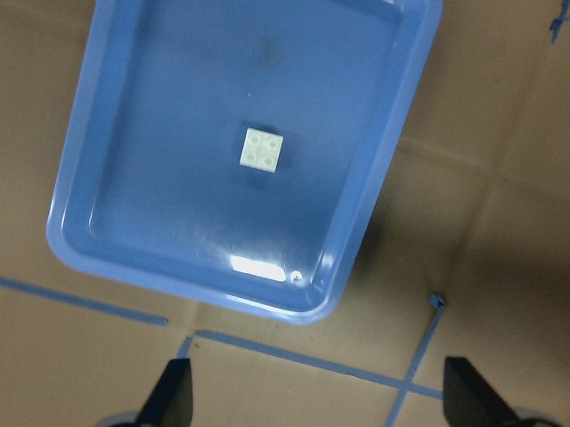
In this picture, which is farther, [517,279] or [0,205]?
[517,279]

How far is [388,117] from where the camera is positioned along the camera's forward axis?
1.267 ft

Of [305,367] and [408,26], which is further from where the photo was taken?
[305,367]

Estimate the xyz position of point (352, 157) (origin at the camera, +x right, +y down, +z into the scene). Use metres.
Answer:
(0.065, -0.057, 0.423)

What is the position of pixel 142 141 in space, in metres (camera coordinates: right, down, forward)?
(-0.146, -0.071, 0.410)

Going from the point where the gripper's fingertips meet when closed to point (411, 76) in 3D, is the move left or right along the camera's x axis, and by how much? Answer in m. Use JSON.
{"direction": "right", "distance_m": 0.101}

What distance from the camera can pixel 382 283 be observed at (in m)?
0.477

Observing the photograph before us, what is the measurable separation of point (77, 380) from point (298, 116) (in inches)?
15.17

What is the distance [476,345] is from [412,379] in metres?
0.088

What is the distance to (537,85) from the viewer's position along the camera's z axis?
44.1 cm

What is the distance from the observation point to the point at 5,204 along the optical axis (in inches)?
16.45

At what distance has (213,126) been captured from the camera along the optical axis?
41.2 cm

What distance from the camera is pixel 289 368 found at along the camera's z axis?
490mm

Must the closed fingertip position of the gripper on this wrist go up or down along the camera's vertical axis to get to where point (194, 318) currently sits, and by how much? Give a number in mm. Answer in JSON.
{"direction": "down", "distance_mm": 61}

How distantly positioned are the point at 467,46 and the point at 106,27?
1.146 feet

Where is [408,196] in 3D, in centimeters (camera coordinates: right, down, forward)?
(13.2, -1.9, 45.5)

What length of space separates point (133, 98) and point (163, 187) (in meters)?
0.091

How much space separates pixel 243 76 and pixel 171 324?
0.921 ft

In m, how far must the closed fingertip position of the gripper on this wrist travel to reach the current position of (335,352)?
0.351

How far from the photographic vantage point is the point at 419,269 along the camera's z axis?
47.6cm

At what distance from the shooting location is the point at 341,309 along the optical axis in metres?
0.480

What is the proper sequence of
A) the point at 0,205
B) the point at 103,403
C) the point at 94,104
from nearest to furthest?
the point at 94,104 < the point at 0,205 < the point at 103,403

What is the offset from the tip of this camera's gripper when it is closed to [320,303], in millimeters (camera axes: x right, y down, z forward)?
(20, 33, 256)

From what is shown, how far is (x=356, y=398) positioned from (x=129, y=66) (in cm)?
45.1

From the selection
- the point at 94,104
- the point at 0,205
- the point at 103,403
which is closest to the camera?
the point at 94,104

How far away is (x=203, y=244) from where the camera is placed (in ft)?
1.428
